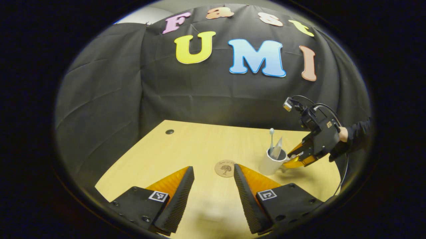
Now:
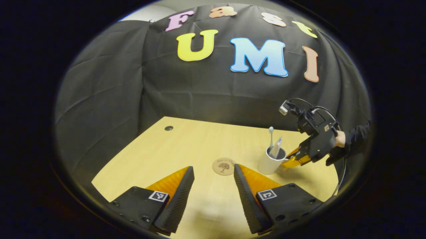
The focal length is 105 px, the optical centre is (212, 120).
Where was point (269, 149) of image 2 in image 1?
[270, 150]
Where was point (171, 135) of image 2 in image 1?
[173, 138]
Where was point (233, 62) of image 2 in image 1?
[232, 64]
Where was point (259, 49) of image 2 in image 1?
[256, 50]
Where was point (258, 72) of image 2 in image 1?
[256, 73]
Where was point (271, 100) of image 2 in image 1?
[270, 100]
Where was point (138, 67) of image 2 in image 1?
[137, 71]
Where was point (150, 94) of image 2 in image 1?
[150, 97]
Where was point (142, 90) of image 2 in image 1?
[142, 93]
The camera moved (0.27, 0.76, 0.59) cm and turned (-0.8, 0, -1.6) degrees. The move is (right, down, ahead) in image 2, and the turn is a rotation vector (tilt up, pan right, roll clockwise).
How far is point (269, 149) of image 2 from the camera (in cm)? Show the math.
Match in image 1: (270, 150)
Lens distortion: too large to triangulate
Depth by eye ≈ 34.1 cm
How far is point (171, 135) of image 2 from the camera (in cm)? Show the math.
Match in image 1: (173, 138)
Lens distortion: small
Corrected for the turn = (173, 138) rotated by (0.8, 0, 1.6) degrees = (173, 135)
Disparity in x = 173 − 171 = 2 px, too small to triangulate
Depth by eye ≈ 58.3 cm
